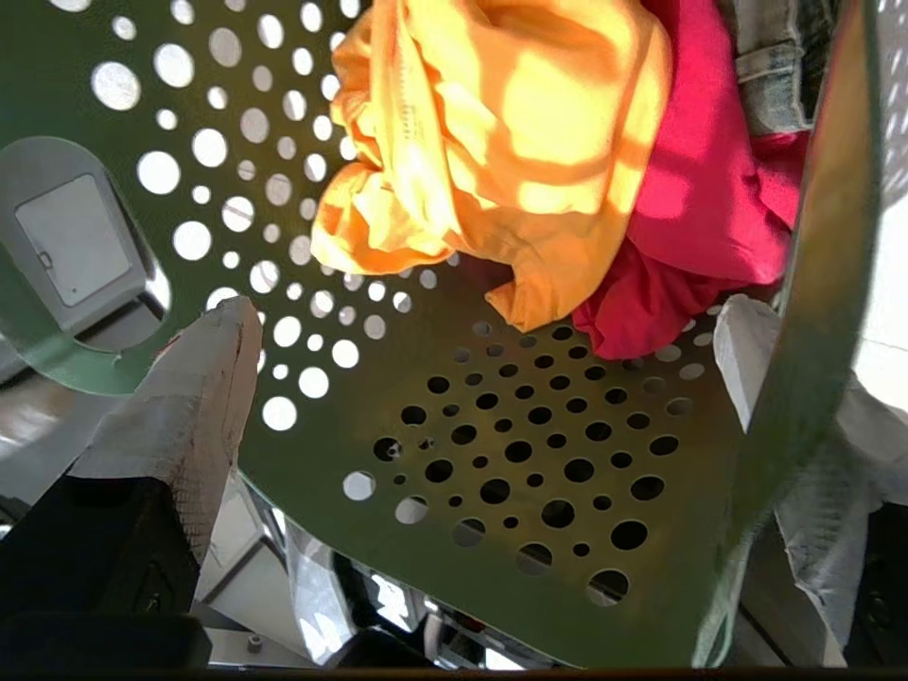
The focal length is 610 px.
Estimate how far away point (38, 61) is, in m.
0.249
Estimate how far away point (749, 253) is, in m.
0.302
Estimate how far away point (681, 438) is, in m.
0.338
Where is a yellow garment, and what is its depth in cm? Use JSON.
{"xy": [497, 105], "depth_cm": 27.6}
